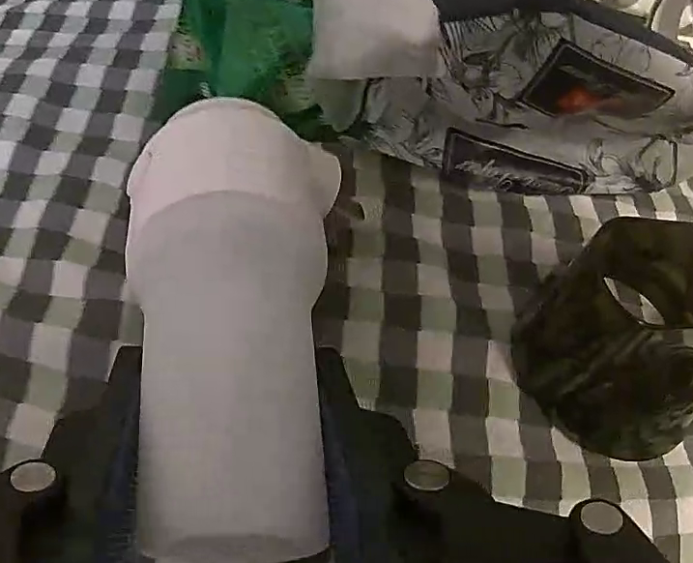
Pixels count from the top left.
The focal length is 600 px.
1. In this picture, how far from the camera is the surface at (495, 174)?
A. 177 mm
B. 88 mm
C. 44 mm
A
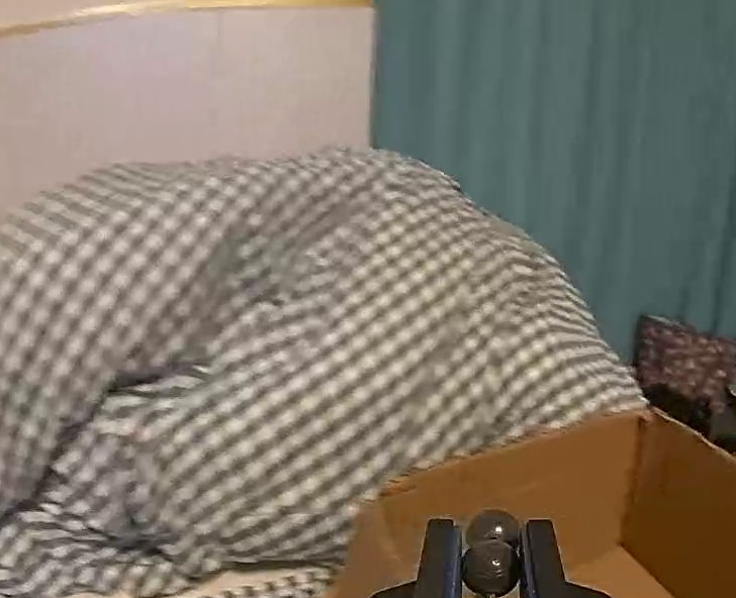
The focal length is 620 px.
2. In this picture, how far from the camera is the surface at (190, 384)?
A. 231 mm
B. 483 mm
B
